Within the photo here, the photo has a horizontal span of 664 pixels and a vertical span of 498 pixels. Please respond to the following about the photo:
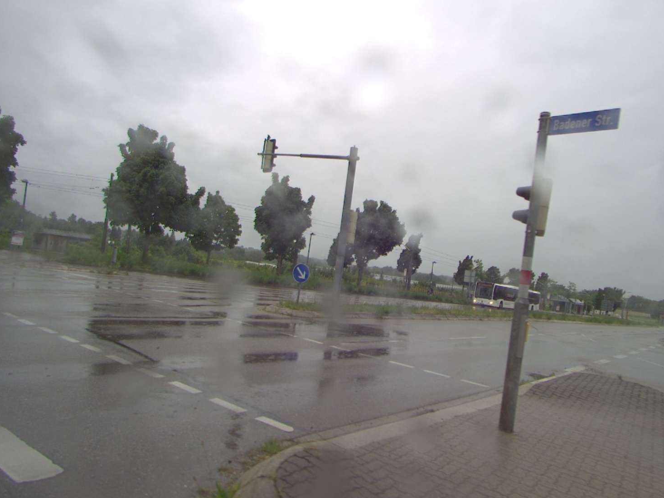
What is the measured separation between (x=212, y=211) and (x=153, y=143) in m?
17.6

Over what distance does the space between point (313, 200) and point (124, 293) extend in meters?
27.4

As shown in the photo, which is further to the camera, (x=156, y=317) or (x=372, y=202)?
(x=372, y=202)

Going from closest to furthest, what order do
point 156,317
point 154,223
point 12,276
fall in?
point 156,317 → point 12,276 → point 154,223

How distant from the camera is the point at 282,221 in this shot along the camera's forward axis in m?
37.9

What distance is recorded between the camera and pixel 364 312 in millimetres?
15549

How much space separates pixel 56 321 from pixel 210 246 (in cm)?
4574

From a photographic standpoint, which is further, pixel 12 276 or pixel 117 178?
pixel 117 178

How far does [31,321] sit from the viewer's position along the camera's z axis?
780cm

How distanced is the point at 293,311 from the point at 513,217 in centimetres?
976

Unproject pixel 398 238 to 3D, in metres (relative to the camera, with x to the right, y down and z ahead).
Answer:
(6.87, -1.01, 45.61)

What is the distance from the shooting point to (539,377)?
839 centimetres

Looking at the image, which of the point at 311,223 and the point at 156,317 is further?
the point at 311,223

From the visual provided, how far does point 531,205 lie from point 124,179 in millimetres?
32283

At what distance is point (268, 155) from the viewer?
1887 centimetres

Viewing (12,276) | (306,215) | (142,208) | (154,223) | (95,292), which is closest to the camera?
(95,292)

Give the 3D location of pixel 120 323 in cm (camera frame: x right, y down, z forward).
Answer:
(-387, 134, 856)

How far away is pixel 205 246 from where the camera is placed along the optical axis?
52.4 metres

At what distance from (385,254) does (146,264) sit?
23.1 metres

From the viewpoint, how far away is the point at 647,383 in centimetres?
947

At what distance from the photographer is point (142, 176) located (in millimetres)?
31138

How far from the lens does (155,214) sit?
111ft

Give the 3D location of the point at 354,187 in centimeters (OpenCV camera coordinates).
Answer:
(81, -206, 1570)
